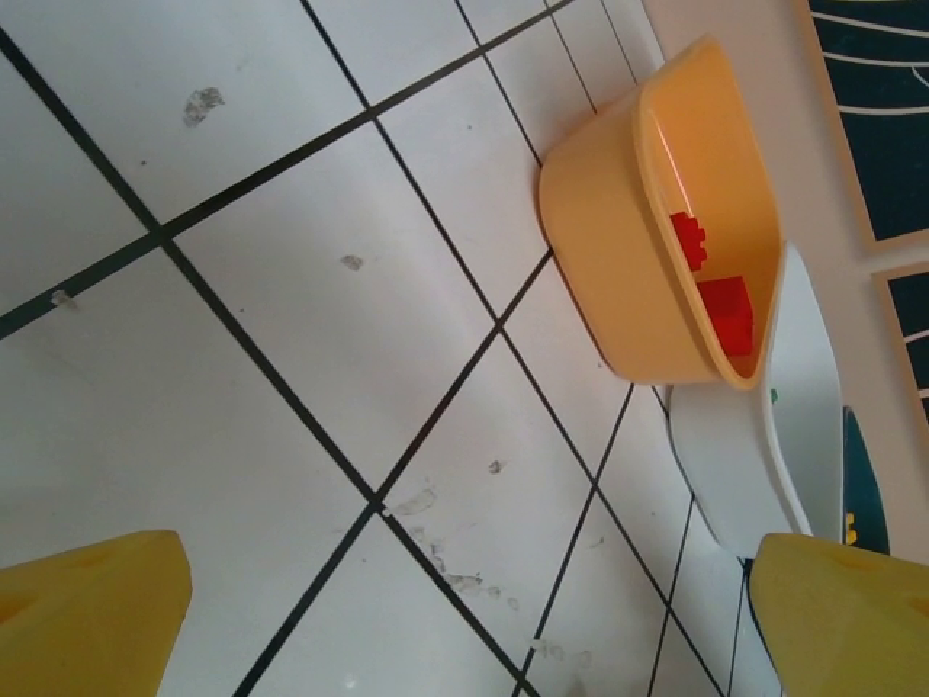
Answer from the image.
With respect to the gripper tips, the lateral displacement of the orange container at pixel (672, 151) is 15.9 cm to the right.
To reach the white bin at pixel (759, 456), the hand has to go right.
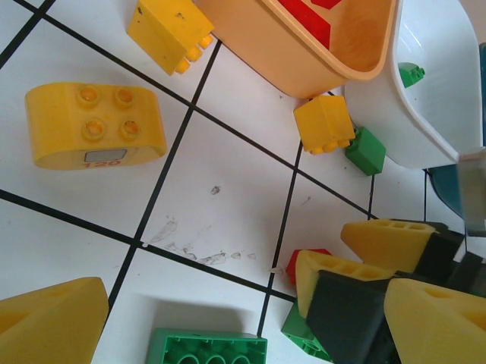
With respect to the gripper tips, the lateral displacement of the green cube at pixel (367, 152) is 11.8 cm to the right.
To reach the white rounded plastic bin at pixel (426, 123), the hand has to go right.
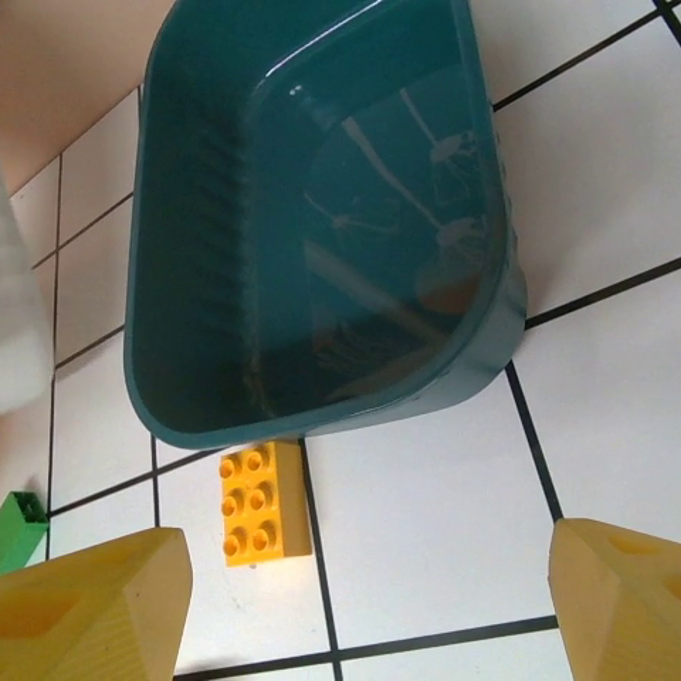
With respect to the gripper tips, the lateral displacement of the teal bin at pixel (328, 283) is 1.5 cm to the left.
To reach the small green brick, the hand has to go left.
